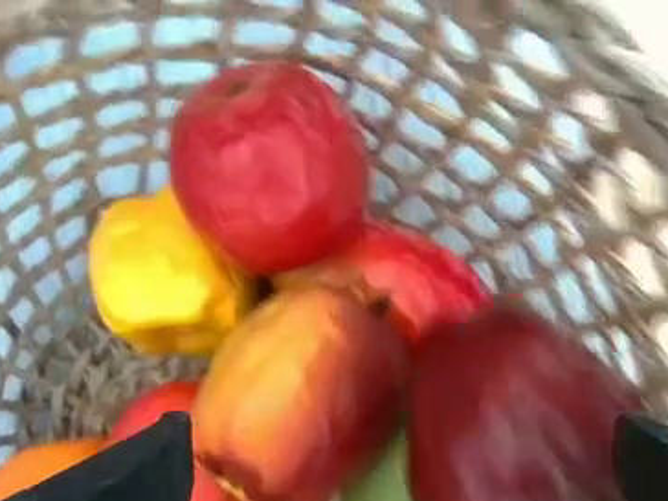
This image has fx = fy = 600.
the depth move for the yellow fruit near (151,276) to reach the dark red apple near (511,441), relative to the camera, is closer
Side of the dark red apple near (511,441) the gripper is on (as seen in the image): left
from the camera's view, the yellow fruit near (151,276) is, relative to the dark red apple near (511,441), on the left.
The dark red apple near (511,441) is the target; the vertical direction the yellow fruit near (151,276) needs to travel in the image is down.
